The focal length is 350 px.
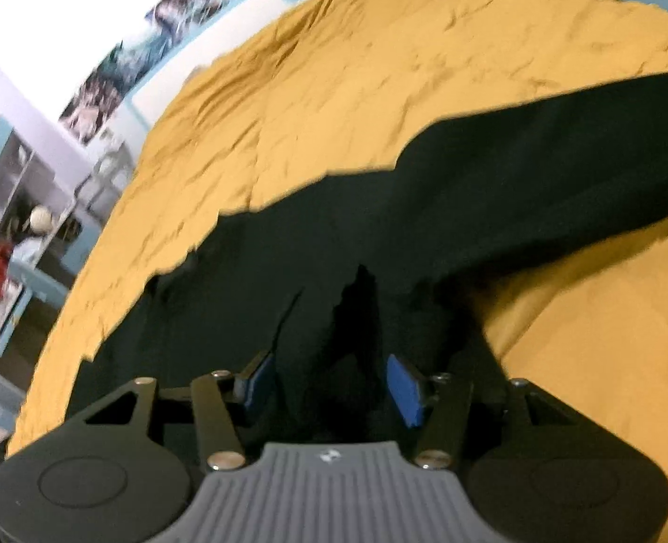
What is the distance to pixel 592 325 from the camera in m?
0.133

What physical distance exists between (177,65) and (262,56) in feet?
1.981

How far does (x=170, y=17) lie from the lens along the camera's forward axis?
126.7 cm

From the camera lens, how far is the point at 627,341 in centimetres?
11.7

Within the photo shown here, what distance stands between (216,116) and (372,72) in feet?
2.749

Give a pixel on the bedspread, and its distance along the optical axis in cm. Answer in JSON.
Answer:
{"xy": [594, 382], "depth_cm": 11.8}

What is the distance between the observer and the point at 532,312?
6.17 inches

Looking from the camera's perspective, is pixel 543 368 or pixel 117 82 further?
pixel 117 82

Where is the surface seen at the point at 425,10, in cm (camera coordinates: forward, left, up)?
(76.7, -25.8, 73.9)

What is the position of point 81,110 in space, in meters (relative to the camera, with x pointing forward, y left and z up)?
(1.492, 1.472, 0.943)

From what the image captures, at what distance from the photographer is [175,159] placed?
1179mm

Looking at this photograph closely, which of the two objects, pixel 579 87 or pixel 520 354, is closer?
pixel 520 354

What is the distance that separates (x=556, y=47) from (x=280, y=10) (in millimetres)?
1462

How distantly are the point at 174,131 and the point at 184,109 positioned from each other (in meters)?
0.117

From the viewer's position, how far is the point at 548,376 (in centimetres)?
13.5

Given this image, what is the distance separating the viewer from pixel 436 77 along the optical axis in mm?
409

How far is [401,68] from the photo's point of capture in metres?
0.506

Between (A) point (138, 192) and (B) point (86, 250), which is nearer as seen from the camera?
(A) point (138, 192)
